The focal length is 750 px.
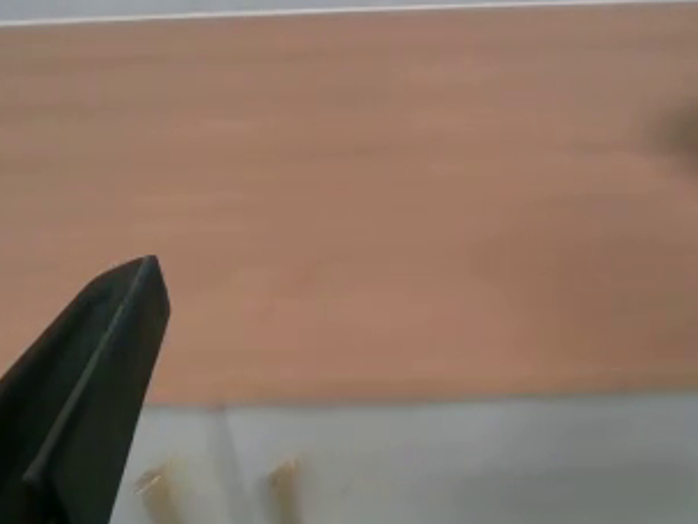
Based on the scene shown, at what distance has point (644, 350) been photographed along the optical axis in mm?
424

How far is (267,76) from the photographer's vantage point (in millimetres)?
759

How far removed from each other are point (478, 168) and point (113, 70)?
407mm

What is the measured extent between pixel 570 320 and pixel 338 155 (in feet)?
0.85

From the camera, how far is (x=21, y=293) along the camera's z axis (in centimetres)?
48.3

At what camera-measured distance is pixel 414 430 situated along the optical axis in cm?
44.8

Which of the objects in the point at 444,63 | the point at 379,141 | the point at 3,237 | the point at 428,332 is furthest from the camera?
the point at 444,63

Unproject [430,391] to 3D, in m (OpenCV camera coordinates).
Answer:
(0.046, 0.073, 0.411)

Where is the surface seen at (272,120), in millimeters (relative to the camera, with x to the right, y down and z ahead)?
(-68, -125, 676)

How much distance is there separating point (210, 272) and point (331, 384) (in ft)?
0.43

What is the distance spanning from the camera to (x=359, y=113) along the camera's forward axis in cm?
68.6

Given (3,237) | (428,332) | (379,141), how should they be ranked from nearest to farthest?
(428,332), (3,237), (379,141)

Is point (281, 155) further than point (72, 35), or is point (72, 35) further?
point (72, 35)

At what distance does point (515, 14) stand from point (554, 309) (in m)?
0.56

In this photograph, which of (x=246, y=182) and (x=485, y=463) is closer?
(x=485, y=463)

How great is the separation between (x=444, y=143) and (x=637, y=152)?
0.532 ft

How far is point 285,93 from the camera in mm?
727

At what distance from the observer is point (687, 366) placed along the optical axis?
1.347ft

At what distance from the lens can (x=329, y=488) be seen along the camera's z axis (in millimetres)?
495

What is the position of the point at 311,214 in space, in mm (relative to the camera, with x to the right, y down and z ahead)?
(-27, -34, 547)

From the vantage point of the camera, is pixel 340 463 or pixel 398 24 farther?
pixel 398 24

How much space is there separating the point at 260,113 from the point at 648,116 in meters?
0.35

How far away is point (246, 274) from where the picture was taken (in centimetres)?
49.1
